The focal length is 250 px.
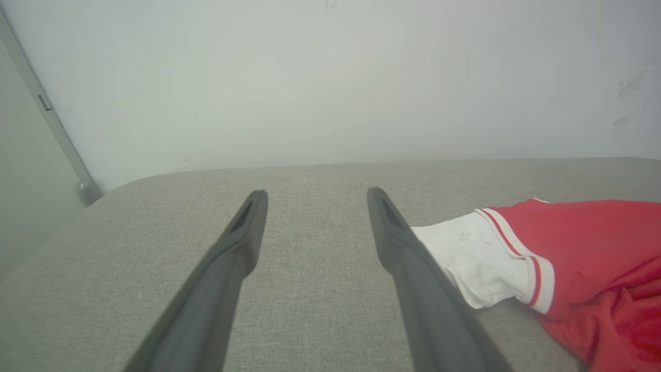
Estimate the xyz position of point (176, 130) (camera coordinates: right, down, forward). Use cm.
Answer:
(-35.8, -11.1, 58.8)

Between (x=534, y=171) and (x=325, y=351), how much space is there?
1.362ft

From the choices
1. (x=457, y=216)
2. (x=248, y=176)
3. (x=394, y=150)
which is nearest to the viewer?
(x=457, y=216)

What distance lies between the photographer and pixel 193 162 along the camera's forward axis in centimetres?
63.1

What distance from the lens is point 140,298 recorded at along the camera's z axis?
0.220 meters

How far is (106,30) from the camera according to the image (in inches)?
18.78

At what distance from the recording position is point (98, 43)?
488 mm

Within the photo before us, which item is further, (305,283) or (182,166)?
(182,166)

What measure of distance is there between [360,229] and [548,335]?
17.9 centimetres

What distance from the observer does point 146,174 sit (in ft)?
2.121

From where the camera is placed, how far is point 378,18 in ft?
1.589

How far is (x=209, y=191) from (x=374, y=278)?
270 millimetres

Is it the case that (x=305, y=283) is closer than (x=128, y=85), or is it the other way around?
(x=305, y=283)

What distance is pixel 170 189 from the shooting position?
15.25 inches

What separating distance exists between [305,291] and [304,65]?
45.1 centimetres

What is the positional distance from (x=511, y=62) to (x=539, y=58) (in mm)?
64

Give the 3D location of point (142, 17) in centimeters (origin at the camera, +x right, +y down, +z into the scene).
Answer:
(-36.2, -31.0, 47.0)

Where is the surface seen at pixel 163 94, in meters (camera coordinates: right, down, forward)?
(-0.362, -0.183, 0.544)

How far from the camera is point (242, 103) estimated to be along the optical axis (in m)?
0.559

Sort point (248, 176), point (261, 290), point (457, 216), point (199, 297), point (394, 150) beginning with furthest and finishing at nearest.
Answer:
point (394, 150), point (248, 176), point (457, 216), point (261, 290), point (199, 297)

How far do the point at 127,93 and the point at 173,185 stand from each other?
31.0cm

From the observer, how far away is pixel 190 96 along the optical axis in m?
0.549

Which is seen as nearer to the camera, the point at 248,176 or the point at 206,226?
the point at 206,226
